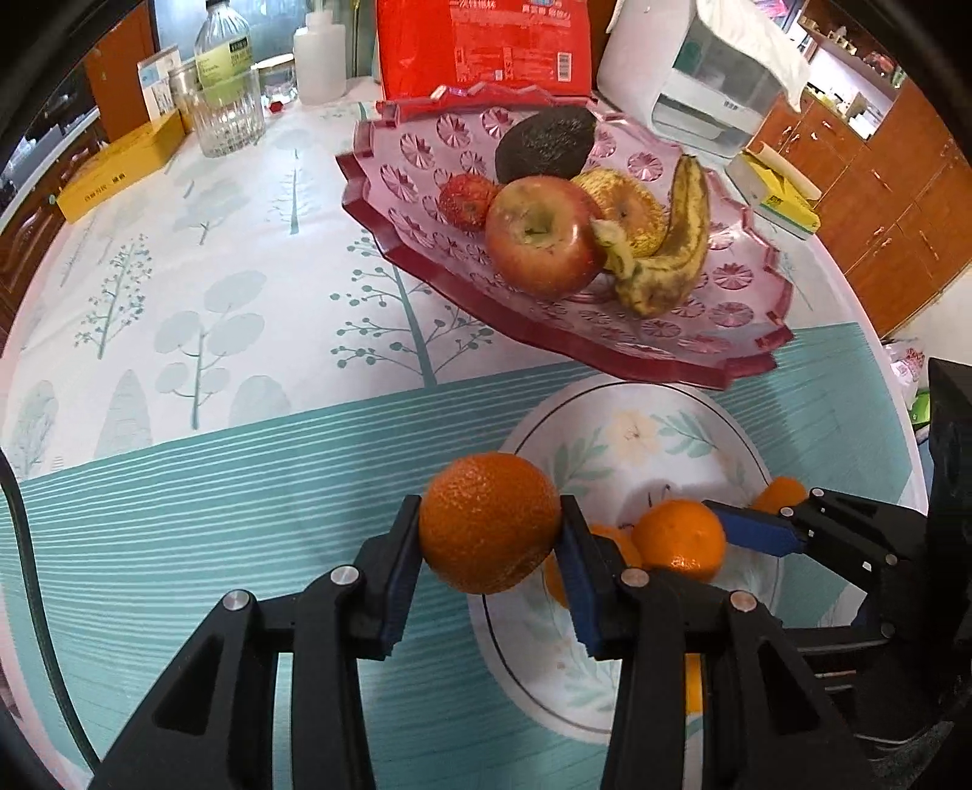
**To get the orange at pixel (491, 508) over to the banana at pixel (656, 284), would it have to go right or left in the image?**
right

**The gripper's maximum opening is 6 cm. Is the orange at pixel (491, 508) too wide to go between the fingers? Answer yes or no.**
no

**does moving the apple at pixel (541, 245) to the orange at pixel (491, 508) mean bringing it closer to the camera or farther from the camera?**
closer

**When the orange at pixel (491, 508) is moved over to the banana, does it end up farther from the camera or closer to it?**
farther

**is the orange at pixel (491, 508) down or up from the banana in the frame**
down

